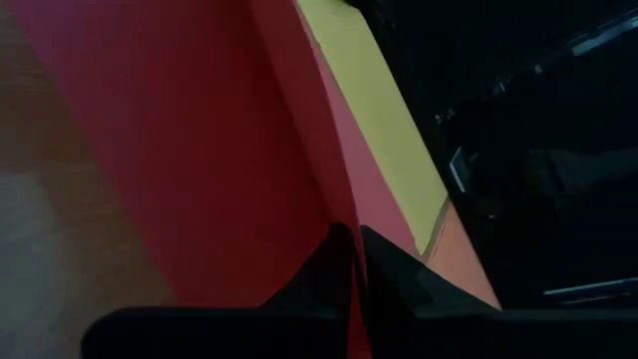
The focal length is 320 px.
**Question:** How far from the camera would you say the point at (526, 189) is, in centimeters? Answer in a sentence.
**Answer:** Measured from the camera, the point at (526, 189) is 50.6 cm away.

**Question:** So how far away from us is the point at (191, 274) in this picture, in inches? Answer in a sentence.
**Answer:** The point at (191, 274) appears at a camera distance of 4.7 in.

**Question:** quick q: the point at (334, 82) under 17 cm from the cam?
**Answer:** no

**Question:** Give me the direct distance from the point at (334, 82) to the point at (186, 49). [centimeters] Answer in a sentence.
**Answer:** Measured in 3D, the distance from the point at (334, 82) to the point at (186, 49) is 18.9 cm.

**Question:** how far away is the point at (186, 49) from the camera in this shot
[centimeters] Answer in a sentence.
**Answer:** The camera is separated from the point at (186, 49) by 14.3 cm.

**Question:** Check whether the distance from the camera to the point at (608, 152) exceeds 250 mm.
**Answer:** yes

